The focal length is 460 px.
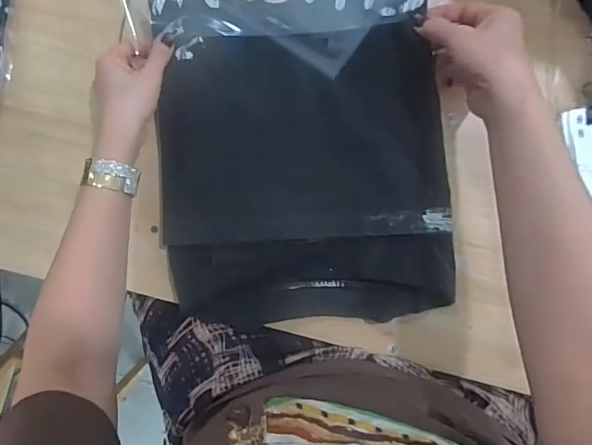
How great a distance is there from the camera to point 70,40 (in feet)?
1.471

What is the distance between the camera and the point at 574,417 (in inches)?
12.36

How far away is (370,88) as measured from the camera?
0.451 meters

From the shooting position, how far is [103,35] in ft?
1.478

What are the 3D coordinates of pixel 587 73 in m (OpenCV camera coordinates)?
(0.268, -0.144, 0.487)

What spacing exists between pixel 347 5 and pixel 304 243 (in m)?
0.232

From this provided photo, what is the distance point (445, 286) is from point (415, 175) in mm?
110

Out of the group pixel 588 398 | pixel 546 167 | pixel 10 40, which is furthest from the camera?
pixel 10 40

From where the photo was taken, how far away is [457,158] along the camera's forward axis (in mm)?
488

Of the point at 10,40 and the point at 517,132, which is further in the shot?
the point at 10,40

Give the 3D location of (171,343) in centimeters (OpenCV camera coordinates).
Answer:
(-13.6, 12.8, 47.7)

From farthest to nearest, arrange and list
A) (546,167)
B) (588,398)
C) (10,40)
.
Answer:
1. (10,40)
2. (546,167)
3. (588,398)

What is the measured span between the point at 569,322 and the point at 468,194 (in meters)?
0.178

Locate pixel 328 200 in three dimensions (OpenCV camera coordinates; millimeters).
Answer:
(27, -23, 461)

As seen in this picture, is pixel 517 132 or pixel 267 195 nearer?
pixel 517 132

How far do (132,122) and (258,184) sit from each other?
13.8 cm

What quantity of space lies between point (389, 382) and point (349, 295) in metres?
0.086

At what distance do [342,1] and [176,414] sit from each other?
0.441 meters

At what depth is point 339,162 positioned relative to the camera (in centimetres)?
45.9

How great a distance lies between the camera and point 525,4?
47.7 cm

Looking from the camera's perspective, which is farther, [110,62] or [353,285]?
[353,285]

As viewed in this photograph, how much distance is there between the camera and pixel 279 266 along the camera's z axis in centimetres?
46.4

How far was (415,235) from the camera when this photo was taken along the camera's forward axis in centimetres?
46.7
